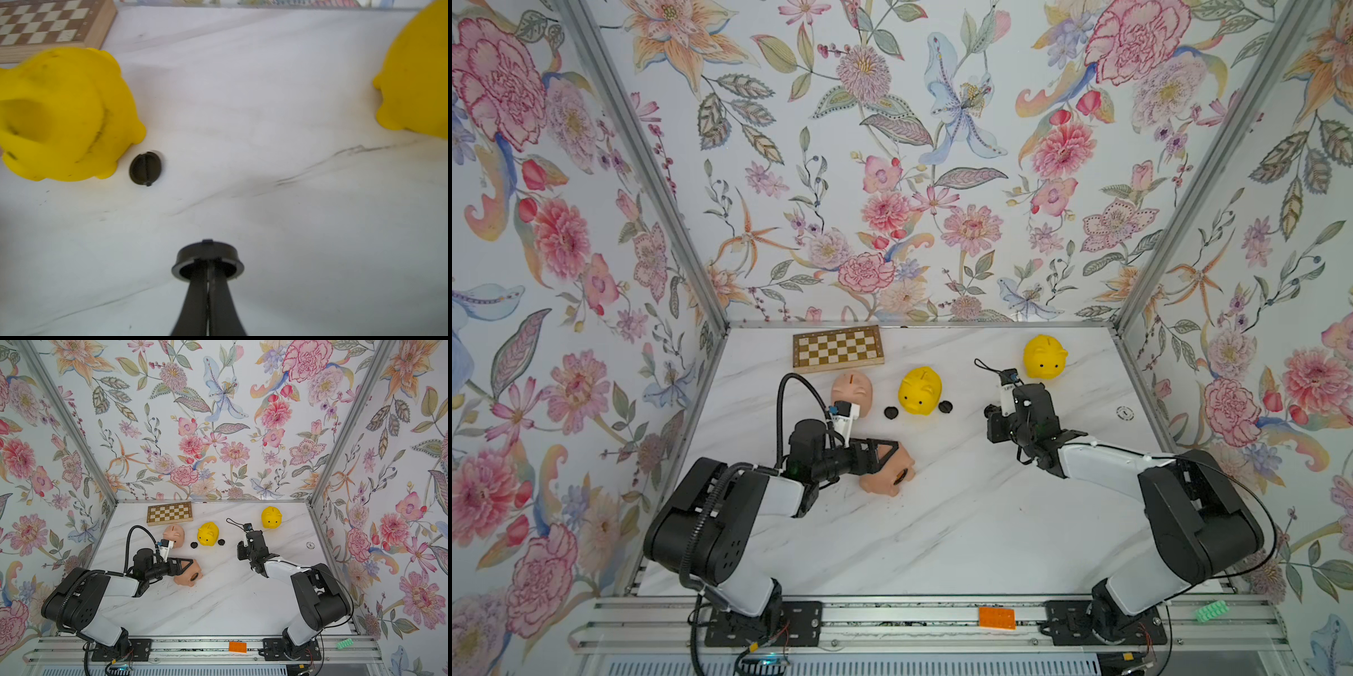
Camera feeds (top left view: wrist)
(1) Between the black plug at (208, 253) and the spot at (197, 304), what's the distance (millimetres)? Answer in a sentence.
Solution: A string stretched from the black plug at (208, 253) to the spot at (197, 304) would measure 20 mm.
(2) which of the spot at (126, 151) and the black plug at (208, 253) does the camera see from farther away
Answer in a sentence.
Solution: Looking at the spot at (126, 151) and the black plug at (208, 253), the one further back is the spot at (126, 151).
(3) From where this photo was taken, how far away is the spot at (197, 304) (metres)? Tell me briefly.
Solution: The spot at (197, 304) sits 0.066 m from the camera.
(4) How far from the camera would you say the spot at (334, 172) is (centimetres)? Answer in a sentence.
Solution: From the lens, the spot at (334, 172) is about 19.3 cm away.
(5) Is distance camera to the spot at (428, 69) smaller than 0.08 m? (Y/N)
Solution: N.
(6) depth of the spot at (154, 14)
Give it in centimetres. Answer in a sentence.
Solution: The distance from the camera to the spot at (154, 14) is 30.8 cm.
